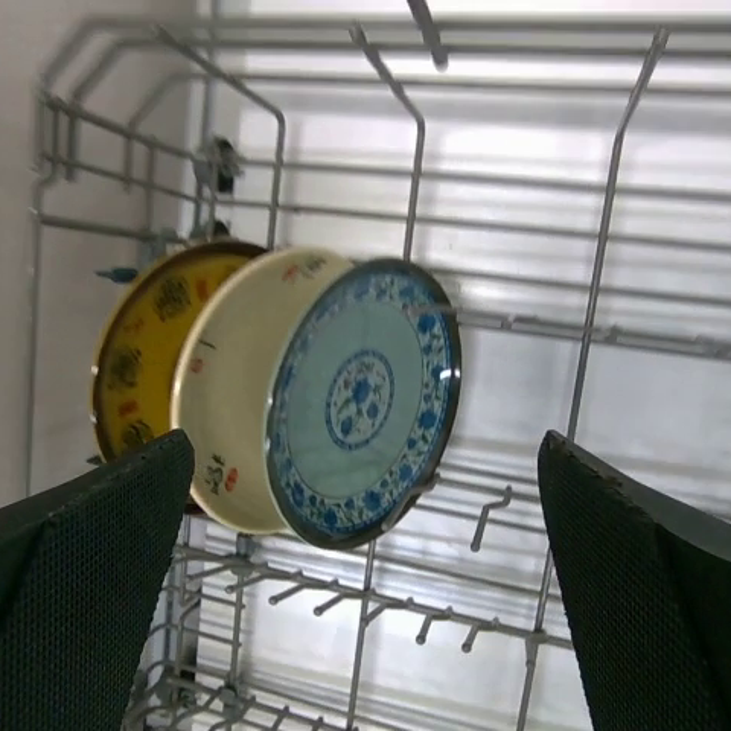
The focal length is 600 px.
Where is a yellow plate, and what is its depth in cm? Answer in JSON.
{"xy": [146, 331], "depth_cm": 29.5}
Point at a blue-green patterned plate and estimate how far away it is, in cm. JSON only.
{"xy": [366, 384], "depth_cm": 31.3}
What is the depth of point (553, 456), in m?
0.131
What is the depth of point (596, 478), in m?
0.108
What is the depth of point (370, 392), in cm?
31.6
